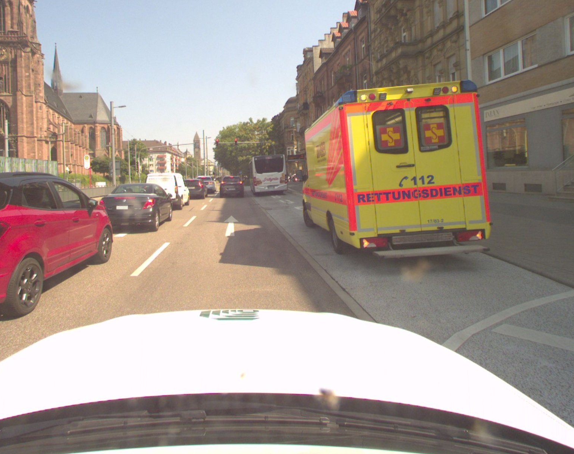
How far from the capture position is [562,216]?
1104 centimetres

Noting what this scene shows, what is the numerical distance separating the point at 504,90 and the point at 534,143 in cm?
304

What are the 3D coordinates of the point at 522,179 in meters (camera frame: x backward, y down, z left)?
(-18.45, -2.25, -10.43)

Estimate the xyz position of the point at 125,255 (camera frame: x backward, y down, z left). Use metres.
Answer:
(-6.85, 0.58, 3.20)

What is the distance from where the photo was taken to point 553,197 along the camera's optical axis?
48.0ft

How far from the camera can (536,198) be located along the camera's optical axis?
1571 cm

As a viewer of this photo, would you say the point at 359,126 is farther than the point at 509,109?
No

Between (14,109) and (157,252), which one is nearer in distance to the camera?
(157,252)

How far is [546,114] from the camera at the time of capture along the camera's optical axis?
16780 millimetres

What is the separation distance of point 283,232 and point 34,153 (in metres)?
82.0

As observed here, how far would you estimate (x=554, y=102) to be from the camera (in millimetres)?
16235

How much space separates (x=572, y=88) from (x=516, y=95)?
273 centimetres

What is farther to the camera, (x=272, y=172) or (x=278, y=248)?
(x=272, y=172)

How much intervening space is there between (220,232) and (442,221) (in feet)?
19.0

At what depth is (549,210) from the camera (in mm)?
12307

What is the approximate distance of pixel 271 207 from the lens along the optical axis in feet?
59.3

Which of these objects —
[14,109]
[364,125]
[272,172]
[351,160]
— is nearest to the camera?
[351,160]

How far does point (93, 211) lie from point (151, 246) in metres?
2.35

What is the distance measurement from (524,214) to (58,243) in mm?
12138

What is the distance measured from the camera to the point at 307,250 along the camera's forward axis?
7665 mm

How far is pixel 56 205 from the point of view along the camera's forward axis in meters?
4.48

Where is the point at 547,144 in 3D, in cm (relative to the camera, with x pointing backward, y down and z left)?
(-1694, -354, -1062)

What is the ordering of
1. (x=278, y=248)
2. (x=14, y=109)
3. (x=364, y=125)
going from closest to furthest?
(x=278, y=248) < (x=364, y=125) < (x=14, y=109)
